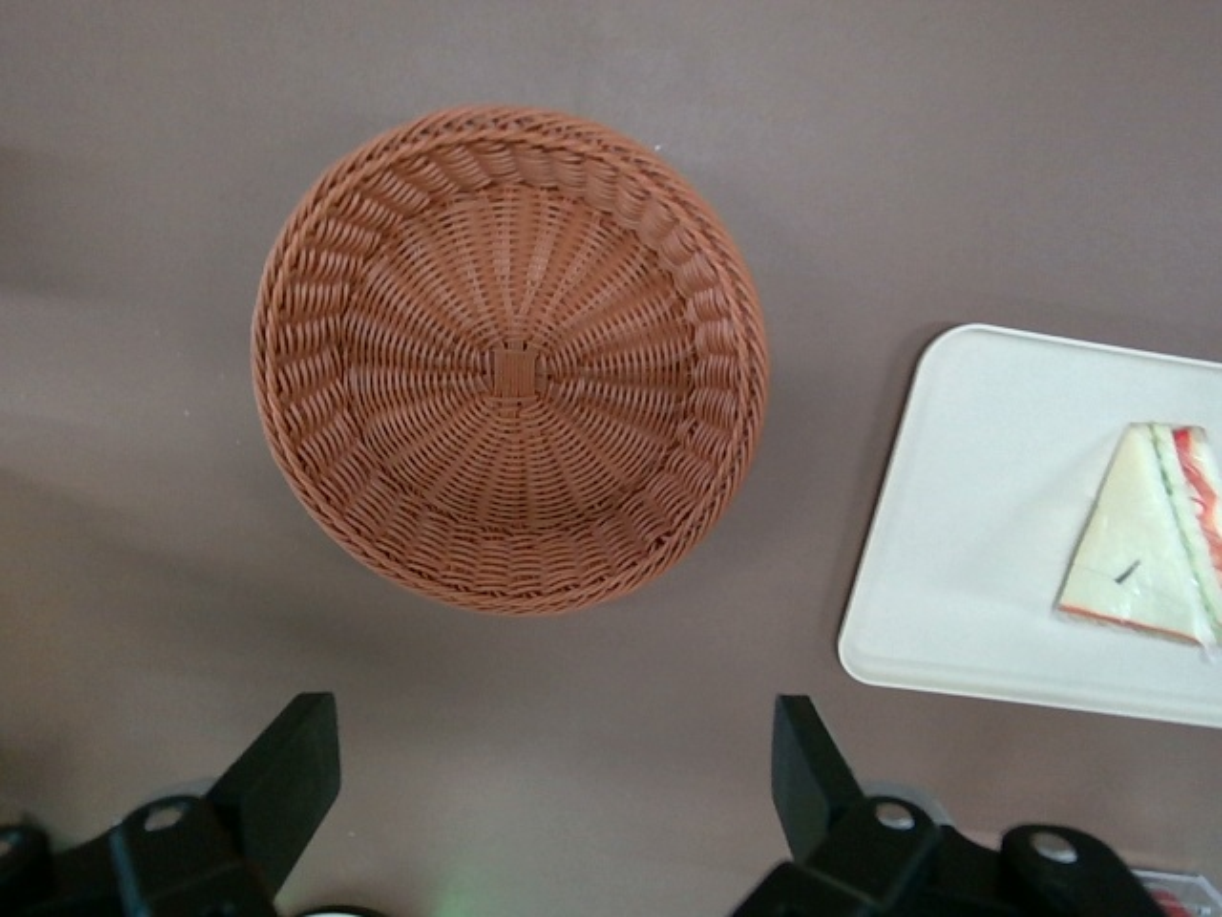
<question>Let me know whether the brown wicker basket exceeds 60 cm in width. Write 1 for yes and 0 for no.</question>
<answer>0</answer>
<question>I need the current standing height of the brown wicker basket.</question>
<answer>6.0 cm</answer>
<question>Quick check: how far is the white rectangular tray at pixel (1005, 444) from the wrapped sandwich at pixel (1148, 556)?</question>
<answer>14.2 cm</answer>
